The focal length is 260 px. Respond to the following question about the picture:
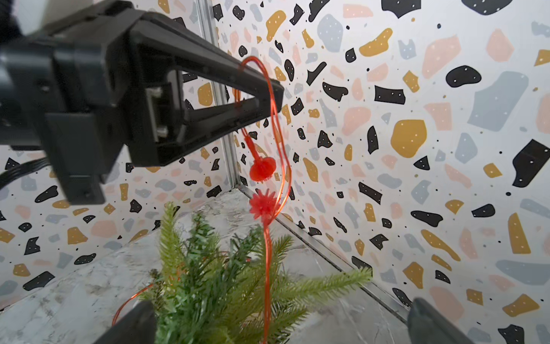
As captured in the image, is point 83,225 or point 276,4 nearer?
point 276,4

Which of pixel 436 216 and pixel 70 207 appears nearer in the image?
pixel 436 216

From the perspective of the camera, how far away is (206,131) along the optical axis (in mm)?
146

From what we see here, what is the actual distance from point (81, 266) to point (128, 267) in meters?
0.186

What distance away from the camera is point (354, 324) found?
1.638 feet

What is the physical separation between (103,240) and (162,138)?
0.777m

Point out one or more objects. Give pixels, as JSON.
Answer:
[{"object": "string lights", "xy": [263, 170]}]

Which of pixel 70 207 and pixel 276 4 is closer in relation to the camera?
pixel 276 4

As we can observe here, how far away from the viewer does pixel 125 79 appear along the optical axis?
0.104 meters

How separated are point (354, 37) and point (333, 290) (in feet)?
1.252

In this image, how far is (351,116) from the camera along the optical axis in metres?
0.479

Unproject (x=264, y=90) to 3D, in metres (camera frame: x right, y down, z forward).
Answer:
(-0.006, -0.042, 0.141)

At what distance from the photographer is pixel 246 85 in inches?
5.35

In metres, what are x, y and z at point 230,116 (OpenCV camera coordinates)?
(-0.026, -0.030, 0.149)

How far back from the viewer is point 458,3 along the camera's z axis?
0.302 meters

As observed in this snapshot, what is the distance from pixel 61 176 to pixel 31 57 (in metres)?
0.043

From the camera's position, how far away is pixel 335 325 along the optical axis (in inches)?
19.71

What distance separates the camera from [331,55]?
46.6 cm
